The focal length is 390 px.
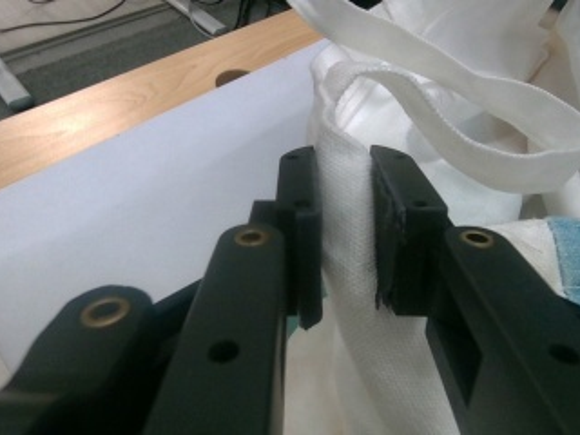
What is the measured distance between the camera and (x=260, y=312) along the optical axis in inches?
2.38

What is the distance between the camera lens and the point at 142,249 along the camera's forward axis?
28.0 centimetres

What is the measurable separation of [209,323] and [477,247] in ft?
0.168

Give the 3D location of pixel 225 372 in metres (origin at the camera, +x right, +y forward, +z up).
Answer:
(-0.008, 0.051, -0.020)

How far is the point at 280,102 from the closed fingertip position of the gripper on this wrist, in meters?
0.300

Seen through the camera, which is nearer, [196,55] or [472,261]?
[472,261]

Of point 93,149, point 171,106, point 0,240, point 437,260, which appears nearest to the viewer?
point 437,260

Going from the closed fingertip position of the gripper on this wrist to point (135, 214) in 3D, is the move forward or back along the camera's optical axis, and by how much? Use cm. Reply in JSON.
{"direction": "forward", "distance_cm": 18.9}

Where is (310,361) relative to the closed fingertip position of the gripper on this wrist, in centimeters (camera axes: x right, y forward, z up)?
(0.1, 12.3, -8.9)

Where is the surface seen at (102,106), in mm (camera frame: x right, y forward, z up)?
(-182, 394, 109)

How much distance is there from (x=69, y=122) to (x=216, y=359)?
390mm

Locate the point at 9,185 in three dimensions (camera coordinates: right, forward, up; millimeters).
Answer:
(-208, 305, 24)

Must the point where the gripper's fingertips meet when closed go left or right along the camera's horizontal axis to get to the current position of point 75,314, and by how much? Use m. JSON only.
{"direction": "left", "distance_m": 0.045}

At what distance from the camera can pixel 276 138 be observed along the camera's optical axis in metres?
0.355

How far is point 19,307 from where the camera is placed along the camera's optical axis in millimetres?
250

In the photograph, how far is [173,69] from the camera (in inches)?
17.28

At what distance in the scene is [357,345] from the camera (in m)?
0.103

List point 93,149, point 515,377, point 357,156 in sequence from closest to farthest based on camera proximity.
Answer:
point 515,377, point 357,156, point 93,149

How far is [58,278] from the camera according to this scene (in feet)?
0.864

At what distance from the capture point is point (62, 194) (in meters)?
0.303

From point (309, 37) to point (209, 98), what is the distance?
7.61 inches

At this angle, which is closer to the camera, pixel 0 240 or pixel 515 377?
pixel 515 377

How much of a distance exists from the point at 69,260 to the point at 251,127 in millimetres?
181

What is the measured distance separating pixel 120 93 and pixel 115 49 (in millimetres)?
1332

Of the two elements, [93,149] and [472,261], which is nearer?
[472,261]

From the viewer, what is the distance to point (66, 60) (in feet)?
4.808

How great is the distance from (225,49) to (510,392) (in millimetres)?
487
